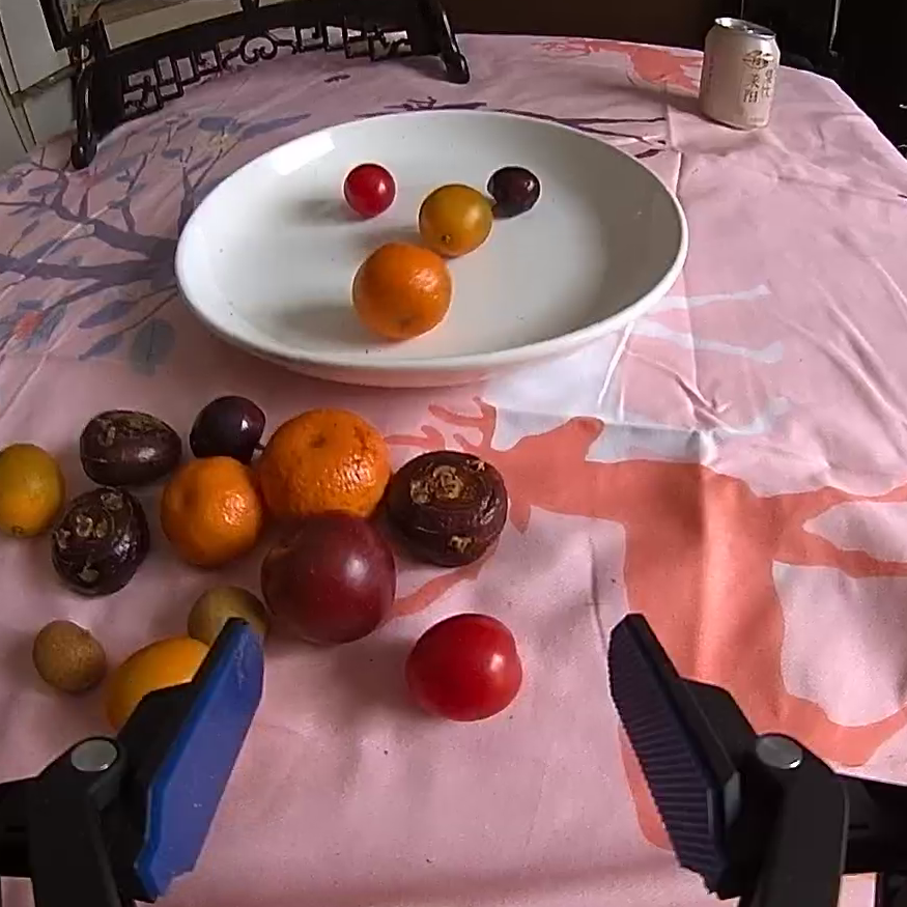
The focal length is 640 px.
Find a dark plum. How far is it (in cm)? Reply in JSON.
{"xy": [513, 190], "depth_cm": 31.8}
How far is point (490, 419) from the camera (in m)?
0.25
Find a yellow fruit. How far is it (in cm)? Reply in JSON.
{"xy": [454, 218], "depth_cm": 28.7}
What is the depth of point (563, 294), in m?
0.29
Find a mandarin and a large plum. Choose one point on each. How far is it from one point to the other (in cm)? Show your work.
Mandarin: at (400, 288), depth ≈ 24.8 cm
Large plum: at (328, 577), depth ≈ 17.5 cm
Difference in the image plane ≈ 10.3 cm
Depth difference = 24.8 - 17.5 = 7.3 cm
Distance = sqrt(difference in the image plane^2 + depth difference^2) = sqrt(10.3^2 + 7.3^2) = 12.6 cm
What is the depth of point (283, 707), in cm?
18.2
